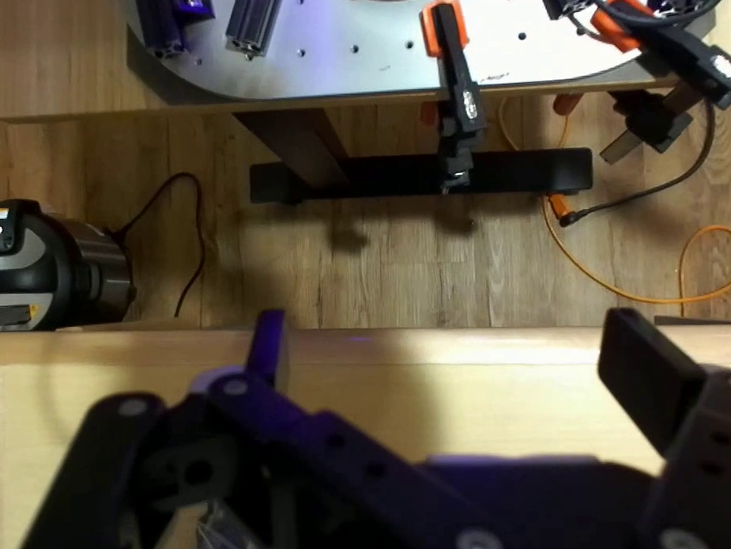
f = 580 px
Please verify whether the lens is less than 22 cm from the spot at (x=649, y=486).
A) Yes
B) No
A
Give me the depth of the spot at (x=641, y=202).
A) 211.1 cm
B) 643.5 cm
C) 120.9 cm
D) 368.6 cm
C
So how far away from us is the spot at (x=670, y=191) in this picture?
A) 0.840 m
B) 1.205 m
B
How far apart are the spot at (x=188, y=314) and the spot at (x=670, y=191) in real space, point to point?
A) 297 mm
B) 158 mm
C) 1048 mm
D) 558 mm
C
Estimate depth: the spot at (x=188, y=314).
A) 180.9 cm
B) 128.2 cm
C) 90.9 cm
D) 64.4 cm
B
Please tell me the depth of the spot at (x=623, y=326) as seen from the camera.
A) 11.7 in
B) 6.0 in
B
